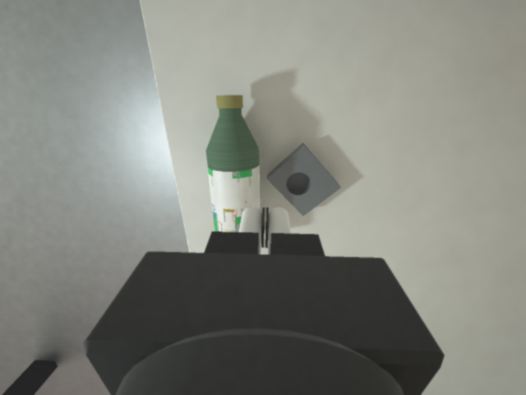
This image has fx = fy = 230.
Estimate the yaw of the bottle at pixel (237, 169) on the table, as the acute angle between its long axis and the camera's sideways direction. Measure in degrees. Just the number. 89
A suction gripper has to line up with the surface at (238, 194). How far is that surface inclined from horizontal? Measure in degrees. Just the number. 19
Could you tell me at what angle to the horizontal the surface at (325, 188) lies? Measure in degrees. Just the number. 0
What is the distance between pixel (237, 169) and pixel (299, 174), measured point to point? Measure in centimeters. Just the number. 9.8
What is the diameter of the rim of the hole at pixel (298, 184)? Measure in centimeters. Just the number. 3.3
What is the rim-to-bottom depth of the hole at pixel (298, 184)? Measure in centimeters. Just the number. 1.7
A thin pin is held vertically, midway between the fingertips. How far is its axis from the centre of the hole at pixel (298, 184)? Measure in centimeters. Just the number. 4.8
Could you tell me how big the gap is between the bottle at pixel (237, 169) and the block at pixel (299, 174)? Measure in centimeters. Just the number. 1.0
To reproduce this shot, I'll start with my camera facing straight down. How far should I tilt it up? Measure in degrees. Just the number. 24
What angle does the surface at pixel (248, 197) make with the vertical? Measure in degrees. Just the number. 48
